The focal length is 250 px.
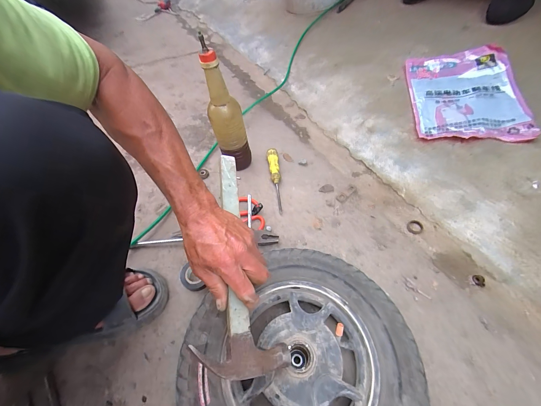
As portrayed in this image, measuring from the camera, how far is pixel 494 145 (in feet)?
1.926

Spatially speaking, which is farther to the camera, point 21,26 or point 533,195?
point 533,195

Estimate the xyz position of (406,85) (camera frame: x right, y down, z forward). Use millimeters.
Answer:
(410, -354, 756)

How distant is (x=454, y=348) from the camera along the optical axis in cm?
41.5

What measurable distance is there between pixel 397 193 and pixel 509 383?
1.234 feet

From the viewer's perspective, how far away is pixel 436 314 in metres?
0.446

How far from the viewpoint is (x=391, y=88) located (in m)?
0.773

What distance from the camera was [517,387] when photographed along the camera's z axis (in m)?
0.382

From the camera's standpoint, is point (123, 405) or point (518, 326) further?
point (518, 326)

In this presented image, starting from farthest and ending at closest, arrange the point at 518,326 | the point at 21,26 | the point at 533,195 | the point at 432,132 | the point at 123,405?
the point at 432,132 → the point at 533,195 → the point at 518,326 → the point at 123,405 → the point at 21,26

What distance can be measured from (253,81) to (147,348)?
89.9cm

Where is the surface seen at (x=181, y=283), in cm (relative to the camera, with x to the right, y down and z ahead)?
(-17.4, 15.7, 49.0)

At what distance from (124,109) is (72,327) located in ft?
1.033

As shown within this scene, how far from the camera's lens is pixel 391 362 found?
1.121 ft

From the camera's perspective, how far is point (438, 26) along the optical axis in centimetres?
87.9

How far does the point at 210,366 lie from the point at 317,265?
0.220m

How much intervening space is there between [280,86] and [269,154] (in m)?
0.353

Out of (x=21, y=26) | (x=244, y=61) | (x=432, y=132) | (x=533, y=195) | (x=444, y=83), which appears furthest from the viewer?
(x=244, y=61)

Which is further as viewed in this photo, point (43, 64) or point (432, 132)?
point (432, 132)

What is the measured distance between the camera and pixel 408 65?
774 mm

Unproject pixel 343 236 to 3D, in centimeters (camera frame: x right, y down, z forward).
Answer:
(16.0, 7.4, 54.7)

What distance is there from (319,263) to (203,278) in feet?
0.656

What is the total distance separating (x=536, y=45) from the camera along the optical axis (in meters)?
0.784
